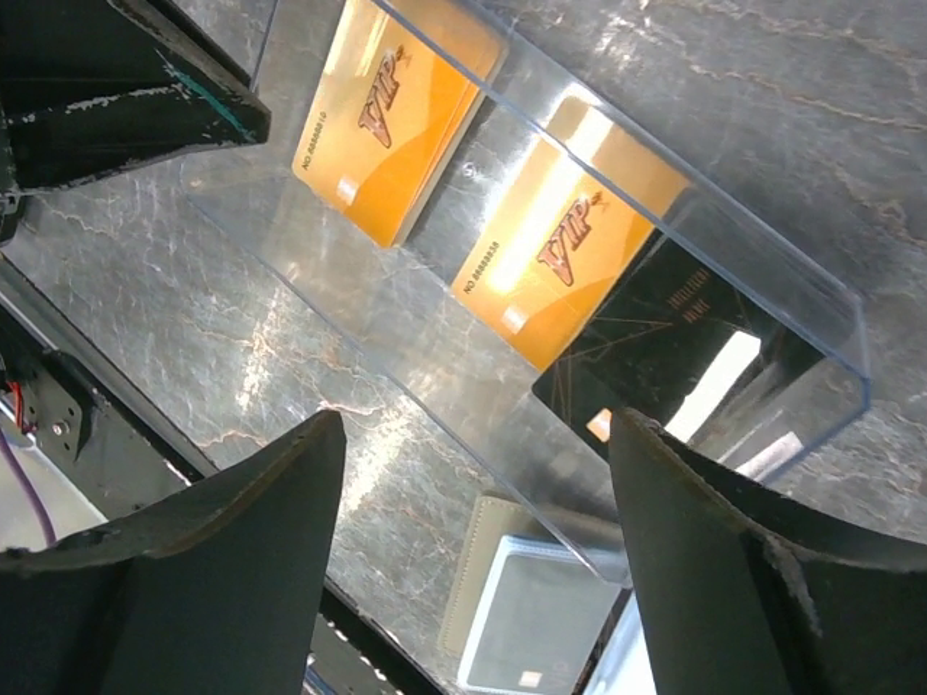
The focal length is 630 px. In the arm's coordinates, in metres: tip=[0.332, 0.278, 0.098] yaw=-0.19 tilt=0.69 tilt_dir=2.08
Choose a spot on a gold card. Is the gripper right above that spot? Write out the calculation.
Gold card: pixel (397, 102)
Going straight down, the gripper lands at: (577, 332)
Offset right in the picture: about -0.071 m
Offset up in the picture: about 0.072 m
Picture right, in the arm's axes = (cos(yaw), sin(yaw)) = (cos(-0.19), sin(-0.19)) = (0.982, -0.189)
Picture up, in the arm's axes = (-sin(yaw), cos(yaw)) = (0.189, 0.982)
Move = offset right * picture right + offset up * picture up = -0.071 * (0.982, -0.189) + 0.072 * (0.189, 0.982) = (-0.056, 0.084) m
Target = tip + move = (0.332, 0.278) + (-0.056, 0.084) = (0.276, 0.362) m
Distance to move = sqrt((-0.056)^2 + 0.084^2) = 0.101 m
Lined up (within 0.02 m)? 0.101 >= 0.02, so no
